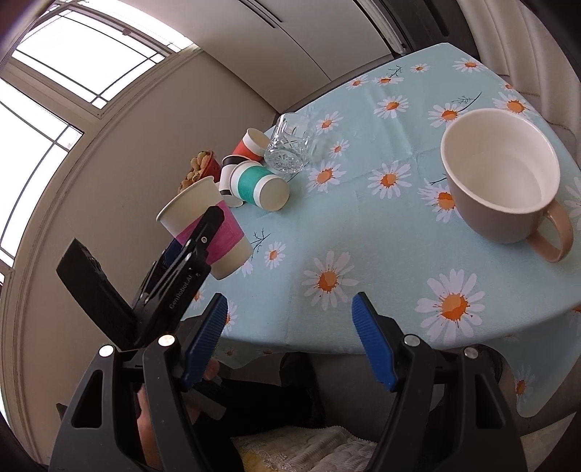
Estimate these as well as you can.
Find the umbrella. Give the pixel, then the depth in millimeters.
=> umbrella not found
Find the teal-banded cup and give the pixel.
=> [260, 186]
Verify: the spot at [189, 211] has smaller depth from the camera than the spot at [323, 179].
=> yes
